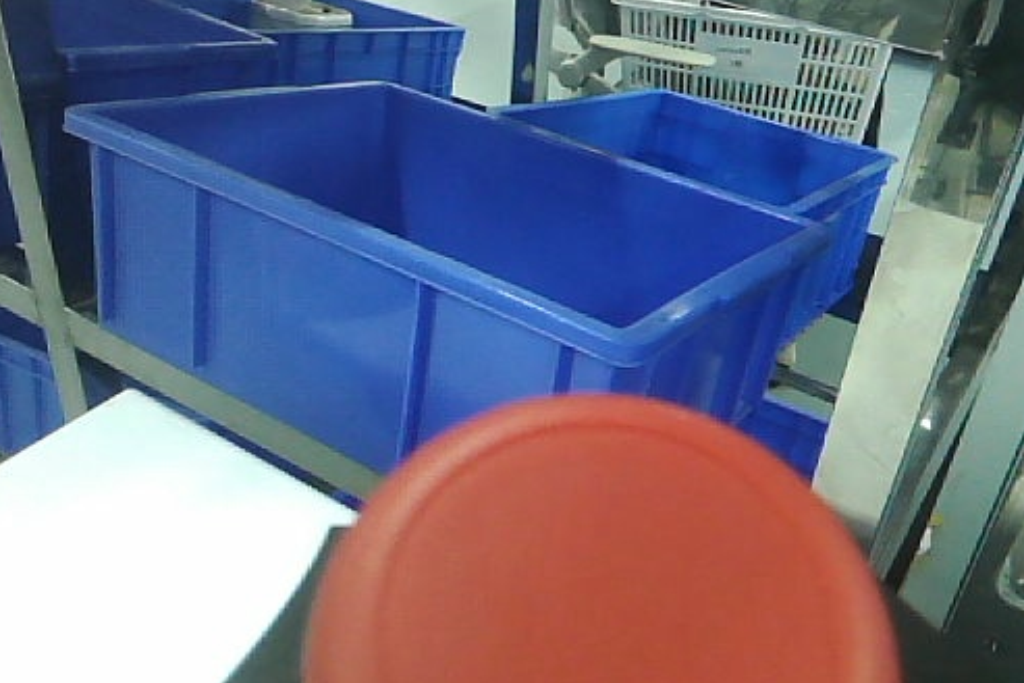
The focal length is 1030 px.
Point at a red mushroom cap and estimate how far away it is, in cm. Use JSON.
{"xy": [603, 634], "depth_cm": 7.2}
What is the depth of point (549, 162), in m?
0.900
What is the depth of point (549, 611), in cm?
7.2
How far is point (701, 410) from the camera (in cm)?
68.5
